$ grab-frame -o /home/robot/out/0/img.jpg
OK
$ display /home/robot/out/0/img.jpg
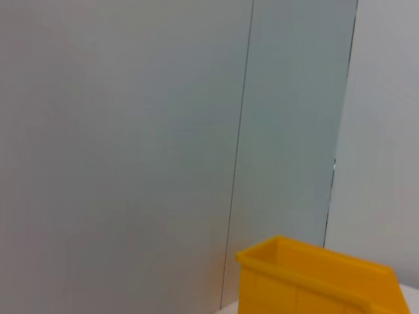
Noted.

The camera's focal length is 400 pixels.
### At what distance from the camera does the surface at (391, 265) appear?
about 91.5 cm

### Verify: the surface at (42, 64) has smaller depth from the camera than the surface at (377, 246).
yes

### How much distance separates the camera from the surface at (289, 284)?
about 53.5 cm

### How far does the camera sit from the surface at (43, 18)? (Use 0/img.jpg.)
about 37.2 cm

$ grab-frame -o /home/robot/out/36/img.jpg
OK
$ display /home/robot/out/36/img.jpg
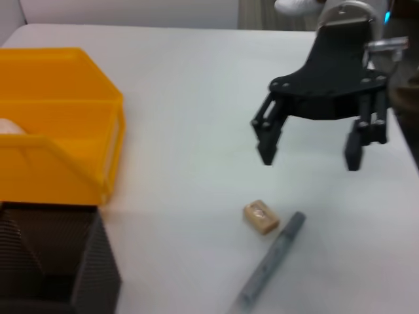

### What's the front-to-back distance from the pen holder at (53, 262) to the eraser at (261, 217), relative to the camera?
about 5.4 cm

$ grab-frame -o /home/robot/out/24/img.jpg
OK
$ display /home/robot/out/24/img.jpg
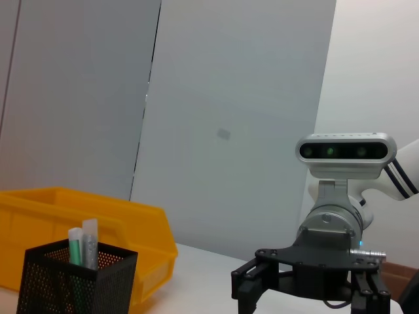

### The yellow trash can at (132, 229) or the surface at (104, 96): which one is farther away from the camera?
the surface at (104, 96)

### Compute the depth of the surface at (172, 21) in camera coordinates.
about 95.1 cm

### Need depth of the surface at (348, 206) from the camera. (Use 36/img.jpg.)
about 42.5 cm

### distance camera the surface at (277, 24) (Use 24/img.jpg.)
about 91.7 cm

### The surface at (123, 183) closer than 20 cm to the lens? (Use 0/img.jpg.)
no

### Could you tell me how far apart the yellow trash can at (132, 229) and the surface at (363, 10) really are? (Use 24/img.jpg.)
about 255.5 cm

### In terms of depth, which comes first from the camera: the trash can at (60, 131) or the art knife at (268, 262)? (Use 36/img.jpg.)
the art knife

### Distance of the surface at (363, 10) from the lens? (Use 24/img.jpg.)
about 262.0 cm

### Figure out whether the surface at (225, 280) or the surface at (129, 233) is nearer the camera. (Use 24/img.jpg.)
the surface at (129, 233)

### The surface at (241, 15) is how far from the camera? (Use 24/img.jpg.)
about 92.8 cm

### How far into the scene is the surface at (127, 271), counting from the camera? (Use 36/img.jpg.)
about 37.3 cm

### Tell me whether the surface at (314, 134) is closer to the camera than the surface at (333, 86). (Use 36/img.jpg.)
no

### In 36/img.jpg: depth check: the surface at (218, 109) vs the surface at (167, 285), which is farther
the surface at (218, 109)

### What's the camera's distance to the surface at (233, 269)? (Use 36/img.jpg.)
about 37.3 cm

